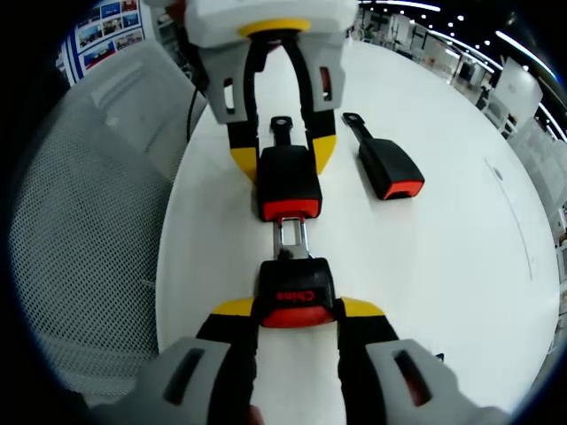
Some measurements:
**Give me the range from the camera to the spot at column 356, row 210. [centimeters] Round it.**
17 centimeters

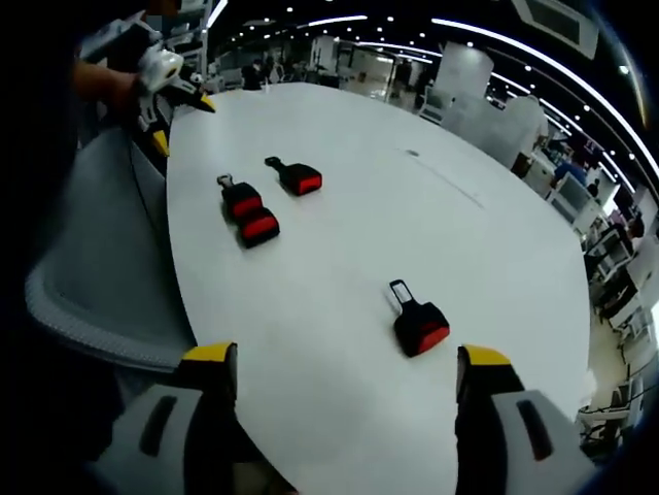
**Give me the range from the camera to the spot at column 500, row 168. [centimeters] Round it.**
70 centimeters

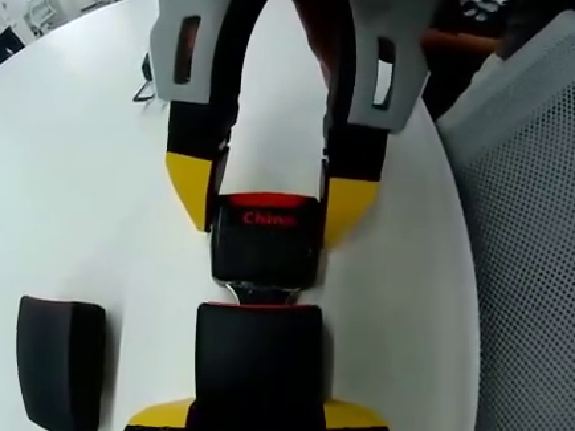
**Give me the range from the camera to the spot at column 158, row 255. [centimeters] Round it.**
14 centimeters

